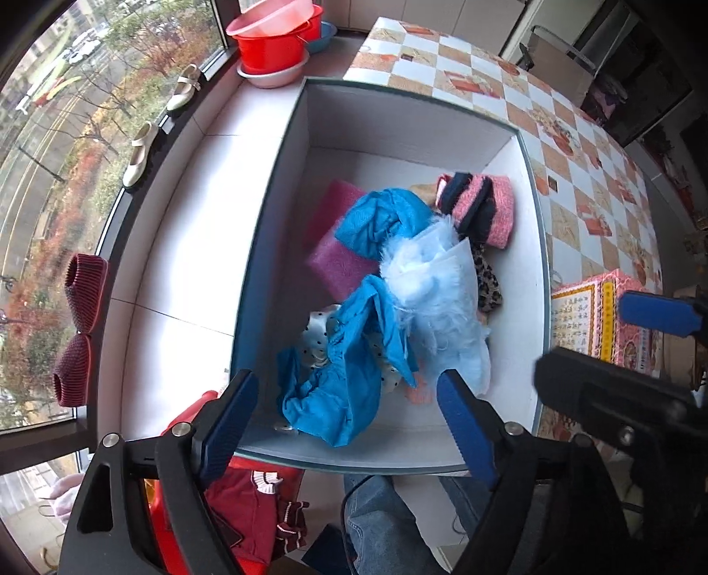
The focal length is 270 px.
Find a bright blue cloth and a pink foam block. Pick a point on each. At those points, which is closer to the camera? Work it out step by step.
Bright blue cloth: at (332, 406), depth ≈ 15.5 cm
Pink foam block: at (340, 196), depth ≈ 23.5 cm
Depths: 15.5 < 23.5
Closer: bright blue cloth
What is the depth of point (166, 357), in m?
0.746
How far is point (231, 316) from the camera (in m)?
0.782
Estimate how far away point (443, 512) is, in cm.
71.1
